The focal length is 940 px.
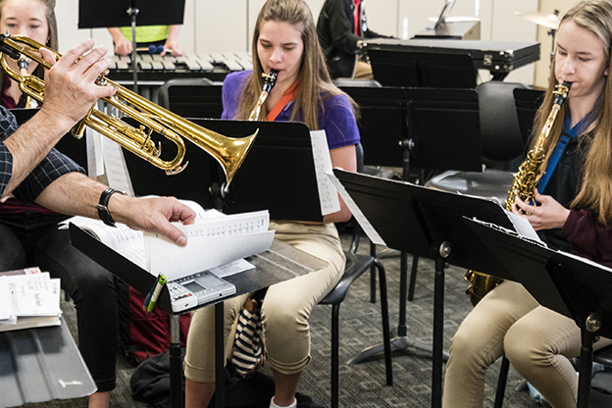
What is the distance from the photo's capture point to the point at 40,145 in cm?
187

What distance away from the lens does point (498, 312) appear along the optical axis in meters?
2.85

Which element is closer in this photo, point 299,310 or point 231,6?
point 299,310

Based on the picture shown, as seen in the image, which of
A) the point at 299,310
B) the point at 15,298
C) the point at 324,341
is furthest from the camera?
the point at 324,341

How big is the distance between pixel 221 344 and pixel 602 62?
142 centimetres

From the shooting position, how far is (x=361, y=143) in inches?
152

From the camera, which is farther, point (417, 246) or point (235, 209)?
point (235, 209)

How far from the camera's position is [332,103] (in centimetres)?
333

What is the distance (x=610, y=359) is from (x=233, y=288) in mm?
1208

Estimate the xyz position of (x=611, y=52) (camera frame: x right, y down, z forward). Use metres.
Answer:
(0.90, -0.45, 2.90)

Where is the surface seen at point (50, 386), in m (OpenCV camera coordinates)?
(-0.38, 0.27, 1.37)

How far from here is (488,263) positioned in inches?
89.8

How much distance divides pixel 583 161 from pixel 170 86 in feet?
6.76

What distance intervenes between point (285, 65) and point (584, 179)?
1091 mm

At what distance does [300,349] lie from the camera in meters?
3.09

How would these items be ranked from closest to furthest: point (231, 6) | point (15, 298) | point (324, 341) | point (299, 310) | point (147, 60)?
1. point (15, 298)
2. point (299, 310)
3. point (324, 341)
4. point (147, 60)
5. point (231, 6)

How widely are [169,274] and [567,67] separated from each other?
4.93 feet

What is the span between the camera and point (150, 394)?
137 inches

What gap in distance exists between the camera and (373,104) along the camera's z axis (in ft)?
12.9

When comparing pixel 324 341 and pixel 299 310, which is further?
pixel 324 341

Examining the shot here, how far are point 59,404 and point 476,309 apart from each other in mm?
1609

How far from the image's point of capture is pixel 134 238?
2.23 meters

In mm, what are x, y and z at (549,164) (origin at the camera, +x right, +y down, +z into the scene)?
(751, -124, 3013)
